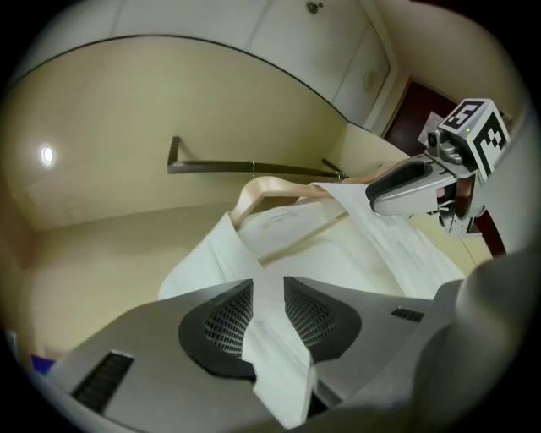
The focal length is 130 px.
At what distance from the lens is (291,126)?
473mm

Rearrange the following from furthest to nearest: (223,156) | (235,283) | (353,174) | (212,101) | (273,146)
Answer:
(353,174) → (273,146) → (223,156) → (212,101) → (235,283)

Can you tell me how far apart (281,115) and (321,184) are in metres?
0.375

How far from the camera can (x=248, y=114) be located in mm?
364

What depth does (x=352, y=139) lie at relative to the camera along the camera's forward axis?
1.959 ft

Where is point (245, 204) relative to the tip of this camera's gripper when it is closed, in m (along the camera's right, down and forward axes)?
(-0.054, -0.074, 0.126)

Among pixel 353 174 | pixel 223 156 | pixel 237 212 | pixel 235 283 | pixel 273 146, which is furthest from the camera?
pixel 353 174

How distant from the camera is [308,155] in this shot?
0.651 metres

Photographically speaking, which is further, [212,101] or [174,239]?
[174,239]

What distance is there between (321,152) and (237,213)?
0.697 metres

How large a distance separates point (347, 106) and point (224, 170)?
3.434 ft

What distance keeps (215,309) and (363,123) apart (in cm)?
152.4

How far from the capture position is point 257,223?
217mm

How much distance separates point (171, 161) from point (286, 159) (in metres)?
0.518

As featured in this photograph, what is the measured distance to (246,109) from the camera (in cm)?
34.8

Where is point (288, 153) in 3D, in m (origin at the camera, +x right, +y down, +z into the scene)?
(0.090, -0.299, 0.578)

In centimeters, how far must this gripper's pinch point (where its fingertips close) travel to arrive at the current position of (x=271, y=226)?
11.1

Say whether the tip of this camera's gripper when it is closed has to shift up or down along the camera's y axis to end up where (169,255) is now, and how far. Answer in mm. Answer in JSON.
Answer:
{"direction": "down", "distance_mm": 74}

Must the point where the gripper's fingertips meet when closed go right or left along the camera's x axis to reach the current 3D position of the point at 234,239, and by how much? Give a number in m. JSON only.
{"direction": "left", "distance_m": 0.061}

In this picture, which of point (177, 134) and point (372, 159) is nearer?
point (177, 134)

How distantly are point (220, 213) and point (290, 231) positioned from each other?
1.324 feet

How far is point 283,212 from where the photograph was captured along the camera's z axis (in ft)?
0.743

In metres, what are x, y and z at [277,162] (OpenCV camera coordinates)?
(0.037, -0.253, 0.588)

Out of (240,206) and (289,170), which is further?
(289,170)

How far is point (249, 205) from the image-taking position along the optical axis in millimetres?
233

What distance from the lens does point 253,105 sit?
346mm

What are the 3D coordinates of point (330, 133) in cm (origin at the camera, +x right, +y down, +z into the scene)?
(33.9, -45.8, 60.0)
